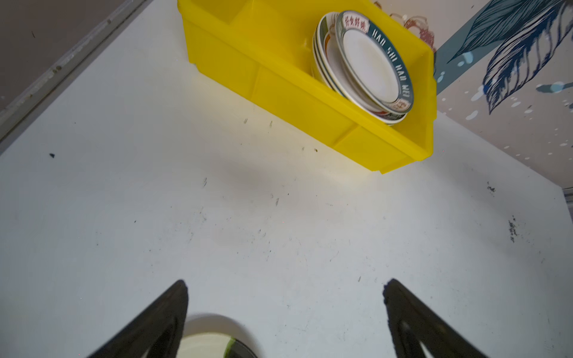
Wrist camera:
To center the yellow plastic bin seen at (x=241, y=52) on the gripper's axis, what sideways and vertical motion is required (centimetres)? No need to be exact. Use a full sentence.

To center the yellow plastic bin seen at (x=241, y=52) on the tool axis, the gripper moves 5 centimetres left and 10 centimetres up.

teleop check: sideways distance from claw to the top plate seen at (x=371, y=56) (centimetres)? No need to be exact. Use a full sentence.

Taken left-right from the claw, the top plate seen at (x=371, y=56) is located 16 centimetres right.

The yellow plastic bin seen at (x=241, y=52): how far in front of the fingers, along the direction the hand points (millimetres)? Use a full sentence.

Projected onto the approach axis, the distance from the fingertips to the yellow plastic bin seen at (x=241, y=52) comes to 215 millimetres.

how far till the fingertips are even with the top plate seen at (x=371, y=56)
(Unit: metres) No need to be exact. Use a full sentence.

Only counting the approach direction, the top plate seen at (x=371, y=56) is forward of the fingertip plane by 0.34 metres.

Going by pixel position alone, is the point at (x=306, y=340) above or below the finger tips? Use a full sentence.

The point at (x=306, y=340) appears below the finger tips in the picture.

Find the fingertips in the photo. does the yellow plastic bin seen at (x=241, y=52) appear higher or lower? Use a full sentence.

In the photo, the yellow plastic bin seen at (x=241, y=52) appears higher than the fingertips.

